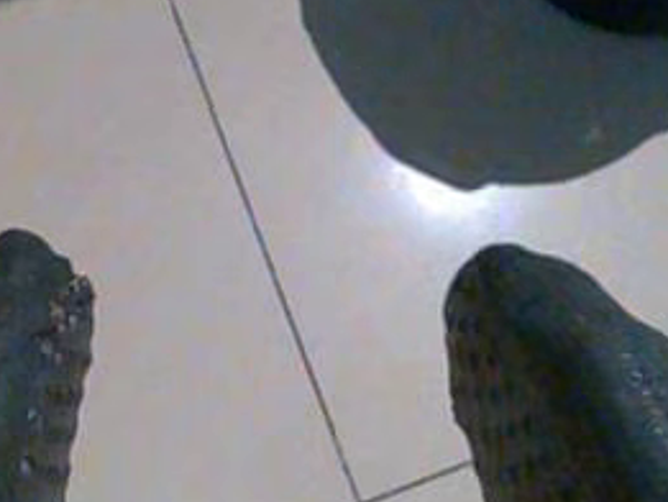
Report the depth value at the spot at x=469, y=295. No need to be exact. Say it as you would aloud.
ten centimetres
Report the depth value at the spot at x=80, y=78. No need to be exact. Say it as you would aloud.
sixty-six centimetres
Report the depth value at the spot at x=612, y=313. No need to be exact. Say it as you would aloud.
nine centimetres
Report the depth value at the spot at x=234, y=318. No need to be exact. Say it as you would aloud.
sixty-five centimetres
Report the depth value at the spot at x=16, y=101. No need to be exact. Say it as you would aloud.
sixty-five centimetres
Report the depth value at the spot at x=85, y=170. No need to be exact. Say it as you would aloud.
sixty-five centimetres
